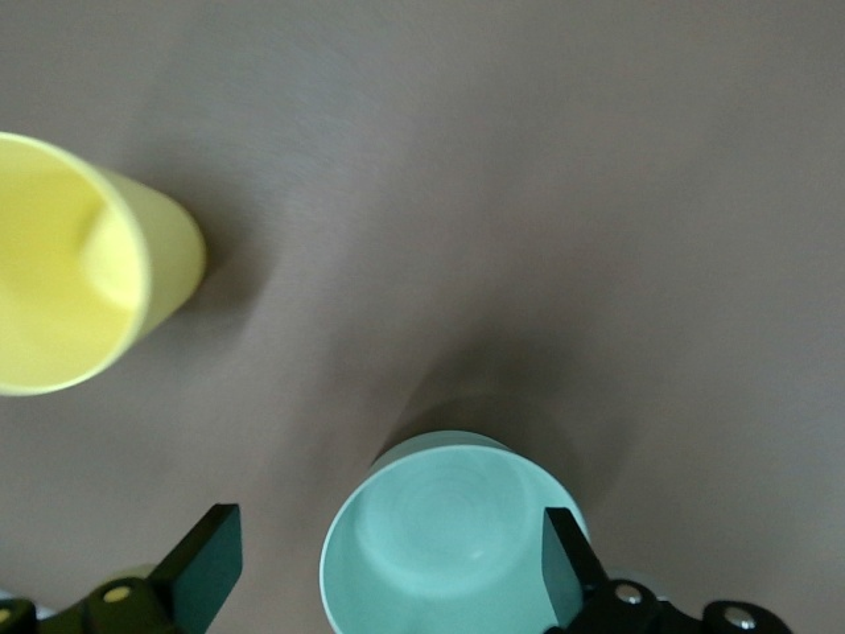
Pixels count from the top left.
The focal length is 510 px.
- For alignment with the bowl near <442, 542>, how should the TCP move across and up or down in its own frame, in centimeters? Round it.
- Go 2 centimeters to the right and 5 centimeters down.
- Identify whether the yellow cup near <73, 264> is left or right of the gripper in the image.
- I'm going with left.
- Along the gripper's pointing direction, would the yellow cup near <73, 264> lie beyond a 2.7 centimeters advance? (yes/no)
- Yes.
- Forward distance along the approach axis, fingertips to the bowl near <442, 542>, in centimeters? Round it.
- Approx. 8 centimeters.
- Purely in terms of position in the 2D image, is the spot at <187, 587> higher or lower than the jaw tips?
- The spot at <187, 587> is lower in the 2D image.
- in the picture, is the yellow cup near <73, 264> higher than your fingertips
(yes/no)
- Yes.
